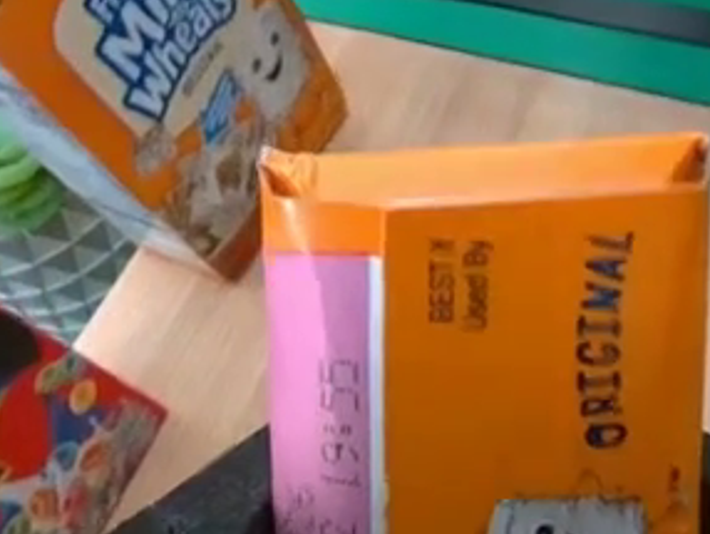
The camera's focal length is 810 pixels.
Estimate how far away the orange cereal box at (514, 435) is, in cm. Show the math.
Actual span ~ 3.8 cm
Opposite edges: (271, 435), (701, 435)
Span in the image = 701 - 271 = 430 px
Distance from the camera = focal length * actual span / span in the image = 810 * 3.8 / 430 = 7.2 cm
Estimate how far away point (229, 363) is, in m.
0.233
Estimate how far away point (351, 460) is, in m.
0.070
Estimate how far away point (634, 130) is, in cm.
23.0
